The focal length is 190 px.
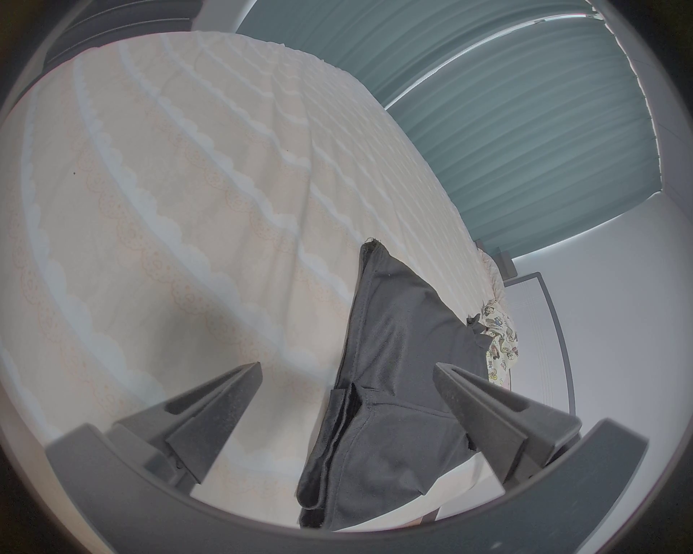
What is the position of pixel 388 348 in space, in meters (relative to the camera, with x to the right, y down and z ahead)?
(0.046, 0.077, 0.192)

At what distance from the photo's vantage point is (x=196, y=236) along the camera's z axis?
4.13 inches

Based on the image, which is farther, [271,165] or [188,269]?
[271,165]

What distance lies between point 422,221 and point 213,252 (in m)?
0.450

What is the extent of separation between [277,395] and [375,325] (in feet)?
0.387

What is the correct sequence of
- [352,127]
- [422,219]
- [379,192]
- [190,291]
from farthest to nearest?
1. [422,219]
2. [352,127]
3. [379,192]
4. [190,291]

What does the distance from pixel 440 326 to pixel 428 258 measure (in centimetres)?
14.8

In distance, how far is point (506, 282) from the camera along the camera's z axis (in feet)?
4.594

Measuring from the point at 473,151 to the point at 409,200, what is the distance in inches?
49.58

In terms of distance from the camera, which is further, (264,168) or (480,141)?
(480,141)

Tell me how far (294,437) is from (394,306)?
17.3 centimetres

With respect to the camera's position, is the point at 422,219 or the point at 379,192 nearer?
the point at 379,192

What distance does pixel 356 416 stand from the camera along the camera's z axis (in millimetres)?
126

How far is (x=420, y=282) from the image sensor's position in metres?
0.290

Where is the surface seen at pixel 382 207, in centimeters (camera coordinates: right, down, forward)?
(6.3, -12.1, 30.8)

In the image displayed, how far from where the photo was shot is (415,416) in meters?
0.185

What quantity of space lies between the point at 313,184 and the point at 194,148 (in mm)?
130

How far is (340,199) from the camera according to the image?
9.06 inches

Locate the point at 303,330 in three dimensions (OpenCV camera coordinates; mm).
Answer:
(-33, 42, 142)

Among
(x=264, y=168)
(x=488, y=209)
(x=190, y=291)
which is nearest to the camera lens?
(x=190, y=291)

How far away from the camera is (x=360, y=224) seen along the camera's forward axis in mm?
242

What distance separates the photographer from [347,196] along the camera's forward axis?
242 millimetres

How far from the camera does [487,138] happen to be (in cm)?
94.7
